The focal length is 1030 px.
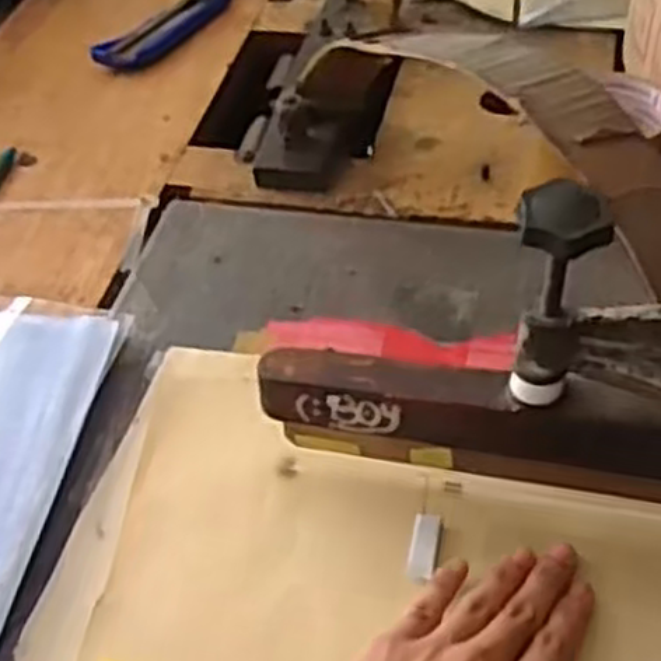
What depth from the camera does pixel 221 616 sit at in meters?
0.456

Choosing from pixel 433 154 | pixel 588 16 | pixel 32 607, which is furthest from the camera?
pixel 588 16

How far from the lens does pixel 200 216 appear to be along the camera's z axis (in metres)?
0.676

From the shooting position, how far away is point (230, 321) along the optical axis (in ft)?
1.980

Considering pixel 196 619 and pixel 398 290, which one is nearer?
pixel 196 619

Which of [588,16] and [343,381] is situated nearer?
[343,381]

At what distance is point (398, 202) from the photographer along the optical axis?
67.6 cm

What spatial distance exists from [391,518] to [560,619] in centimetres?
9.3

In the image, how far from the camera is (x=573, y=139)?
0.493 meters

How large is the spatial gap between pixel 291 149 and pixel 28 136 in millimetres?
217

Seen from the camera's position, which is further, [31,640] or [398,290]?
[398,290]

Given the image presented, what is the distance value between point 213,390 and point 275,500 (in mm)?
88

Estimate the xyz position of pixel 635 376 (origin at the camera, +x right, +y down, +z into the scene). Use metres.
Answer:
(0.119, 0.018, 0.407)

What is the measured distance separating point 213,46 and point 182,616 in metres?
0.526

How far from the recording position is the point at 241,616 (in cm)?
45.7

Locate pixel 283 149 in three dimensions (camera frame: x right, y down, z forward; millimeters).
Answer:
(-31, -120, 695)

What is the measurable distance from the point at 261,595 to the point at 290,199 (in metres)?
0.305

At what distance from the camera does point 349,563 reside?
0.474m

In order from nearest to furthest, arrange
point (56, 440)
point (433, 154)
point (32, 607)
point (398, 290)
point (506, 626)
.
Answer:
point (506, 626) < point (32, 607) < point (56, 440) < point (398, 290) < point (433, 154)

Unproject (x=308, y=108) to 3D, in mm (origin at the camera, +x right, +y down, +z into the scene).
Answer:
(-15, -147, 693)

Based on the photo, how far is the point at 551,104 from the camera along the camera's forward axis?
1.660 feet

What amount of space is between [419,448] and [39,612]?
0.638ft

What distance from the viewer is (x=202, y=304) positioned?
61.6cm
